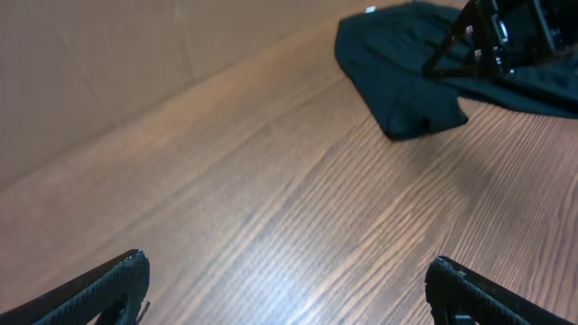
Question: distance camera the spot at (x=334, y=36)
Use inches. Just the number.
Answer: 24.3

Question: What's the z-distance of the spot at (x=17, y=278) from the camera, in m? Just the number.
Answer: 0.317

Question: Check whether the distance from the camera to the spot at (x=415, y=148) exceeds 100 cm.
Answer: No

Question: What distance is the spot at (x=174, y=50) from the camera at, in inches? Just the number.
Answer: 17.4

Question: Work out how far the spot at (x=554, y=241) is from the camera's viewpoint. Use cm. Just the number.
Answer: 36.7

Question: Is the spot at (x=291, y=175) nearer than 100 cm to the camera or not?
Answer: Yes

